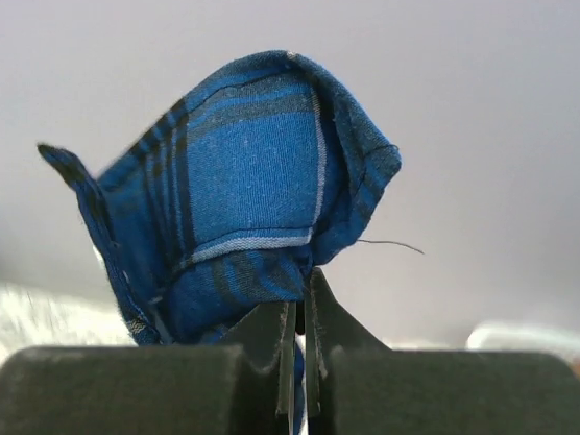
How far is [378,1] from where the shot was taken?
266 millimetres

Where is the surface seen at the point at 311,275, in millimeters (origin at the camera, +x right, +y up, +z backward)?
(7, -19, -130)

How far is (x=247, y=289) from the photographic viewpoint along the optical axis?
0.11m

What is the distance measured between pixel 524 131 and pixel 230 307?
11.44 inches

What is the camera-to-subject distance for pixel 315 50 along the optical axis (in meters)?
0.30

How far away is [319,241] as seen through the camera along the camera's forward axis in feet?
0.39

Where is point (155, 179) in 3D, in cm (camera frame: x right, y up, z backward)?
(-3.9, 1.1, -12.1)

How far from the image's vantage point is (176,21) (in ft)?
0.99

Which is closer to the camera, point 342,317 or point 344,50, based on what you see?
point 342,317

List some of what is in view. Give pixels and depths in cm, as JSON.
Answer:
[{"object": "cuff", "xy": [254, 168], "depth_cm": 10.8}]

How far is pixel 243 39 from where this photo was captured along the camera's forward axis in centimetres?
30.2

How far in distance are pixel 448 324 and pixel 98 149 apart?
17.44 inches

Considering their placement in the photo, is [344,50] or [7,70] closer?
[344,50]

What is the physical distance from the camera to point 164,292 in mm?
121

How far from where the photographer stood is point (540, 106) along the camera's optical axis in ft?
0.95

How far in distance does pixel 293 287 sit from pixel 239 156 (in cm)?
3.8

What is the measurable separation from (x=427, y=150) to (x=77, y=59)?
29.7cm

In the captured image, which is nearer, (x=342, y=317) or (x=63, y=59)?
(x=342, y=317)
